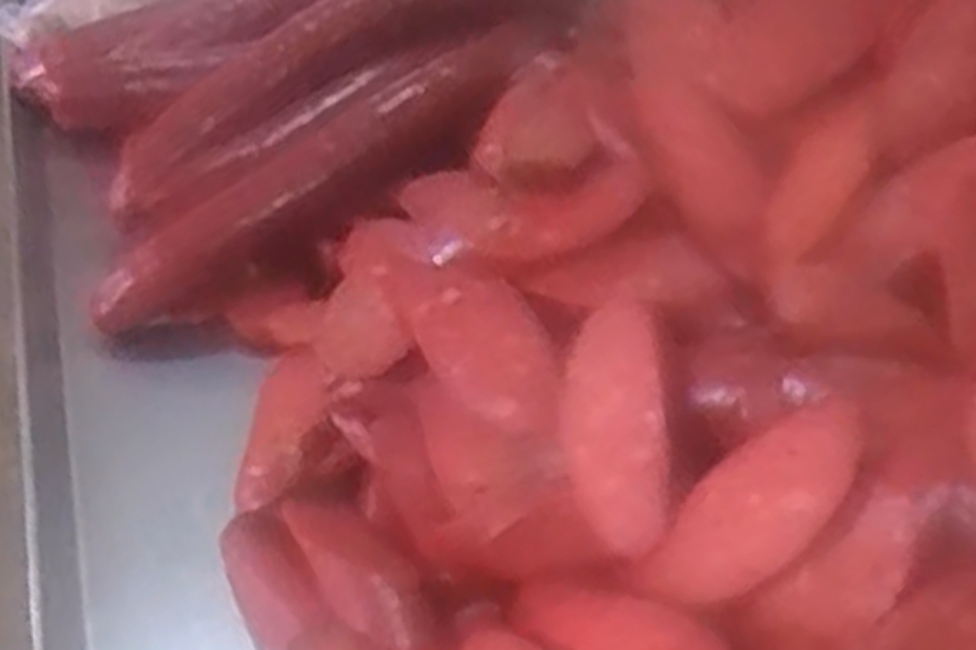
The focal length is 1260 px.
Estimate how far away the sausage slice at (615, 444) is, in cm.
43.1
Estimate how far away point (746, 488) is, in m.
0.39
